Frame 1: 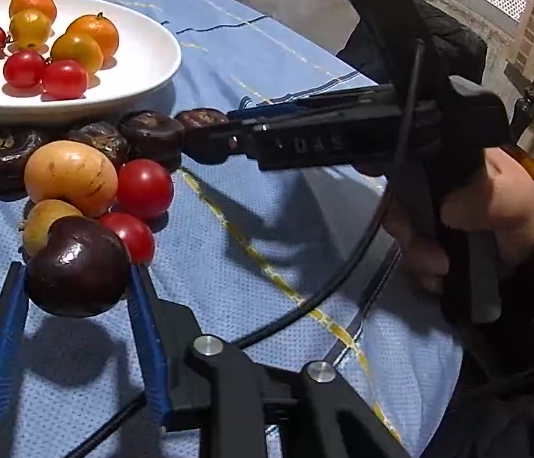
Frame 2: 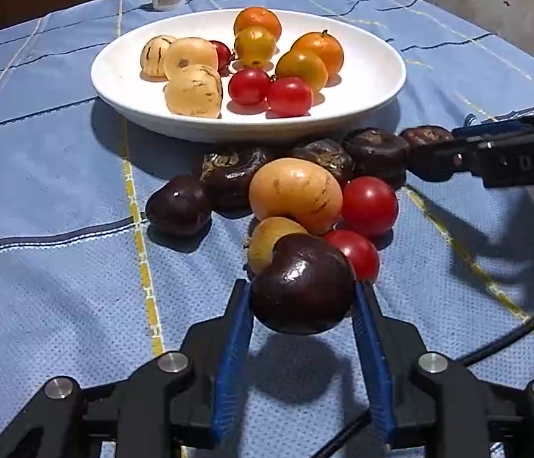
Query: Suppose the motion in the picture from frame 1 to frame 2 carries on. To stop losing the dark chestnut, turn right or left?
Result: right
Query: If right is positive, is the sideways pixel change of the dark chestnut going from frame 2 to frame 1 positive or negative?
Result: negative
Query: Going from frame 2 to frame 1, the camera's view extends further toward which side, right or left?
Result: right
